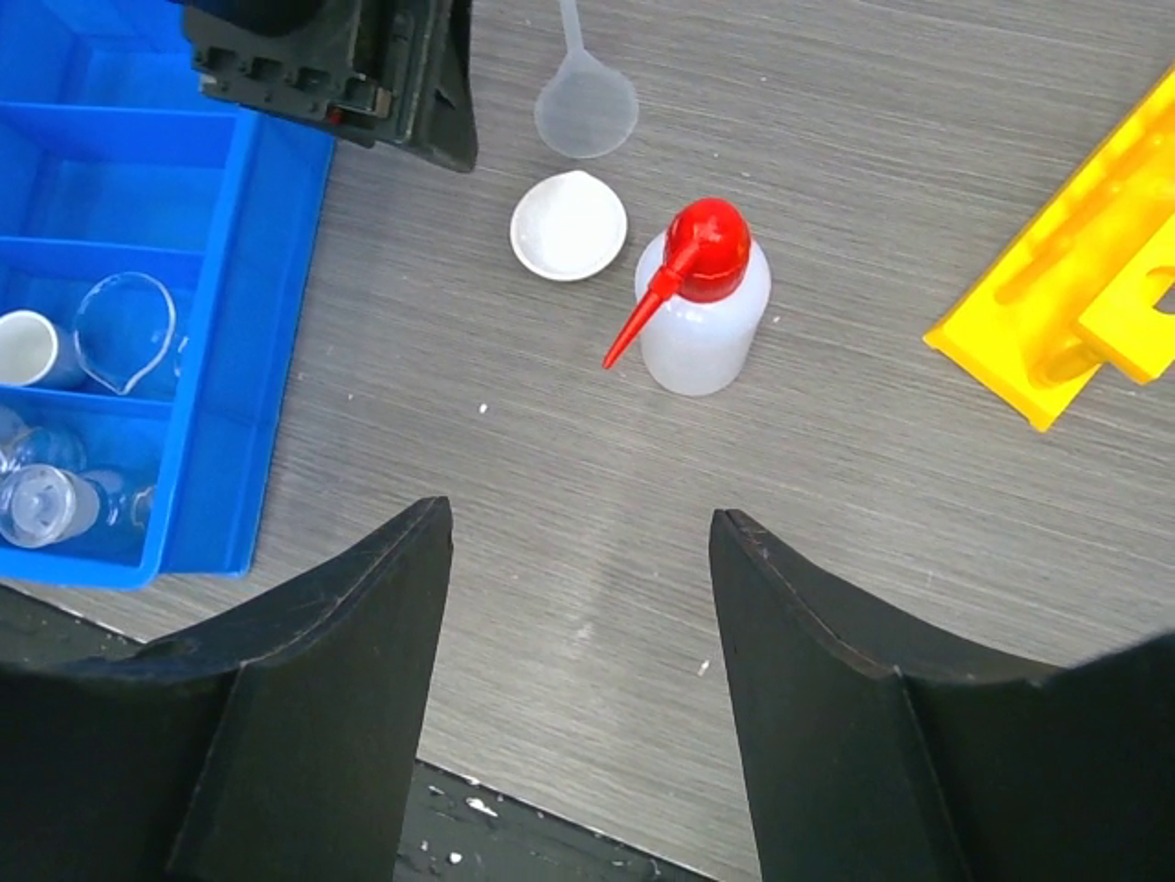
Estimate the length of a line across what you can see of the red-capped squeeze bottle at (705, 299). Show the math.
True size ≈ 5.8 cm
Edges: (635, 274), (761, 319)
Size in pixels = √((761 − 635)² + (319 − 274)²) = 134 px
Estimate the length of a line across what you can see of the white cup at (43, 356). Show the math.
True size ≈ 4.1 cm
Edges: (43, 316), (43, 386)
Size in pixels = 386 − 316 = 70 px
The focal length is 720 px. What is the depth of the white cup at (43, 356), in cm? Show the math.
Distance = focal length × true size ÷ size in pixels = 720 × 4.1 ÷ 70 = 42.2 cm
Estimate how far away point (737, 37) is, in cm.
43.9
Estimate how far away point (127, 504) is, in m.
0.369
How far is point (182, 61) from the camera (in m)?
0.473
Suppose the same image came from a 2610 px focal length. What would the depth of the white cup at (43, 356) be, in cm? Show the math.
Distance = focal length × true size ÷ size in pixels = 2610 × 4.1 ÷ 70 = 152.9 cm
